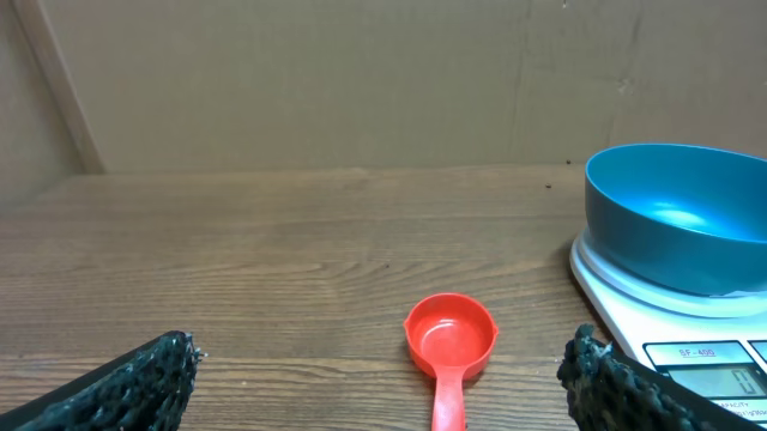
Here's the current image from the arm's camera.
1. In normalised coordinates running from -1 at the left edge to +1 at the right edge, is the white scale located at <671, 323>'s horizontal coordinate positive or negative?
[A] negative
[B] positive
B
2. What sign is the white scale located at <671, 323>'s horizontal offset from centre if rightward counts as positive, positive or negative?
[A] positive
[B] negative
A
